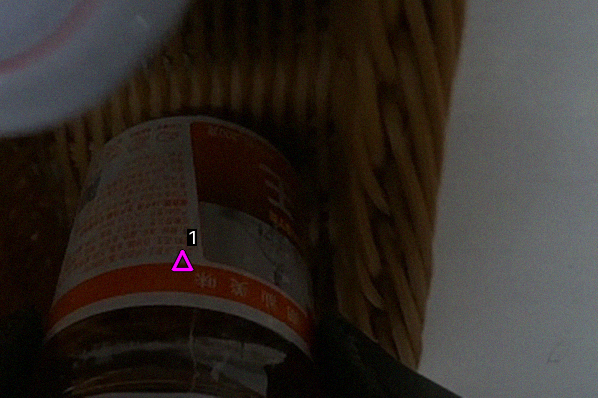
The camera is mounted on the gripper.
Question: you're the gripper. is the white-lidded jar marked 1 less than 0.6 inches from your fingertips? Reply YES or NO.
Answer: NO.

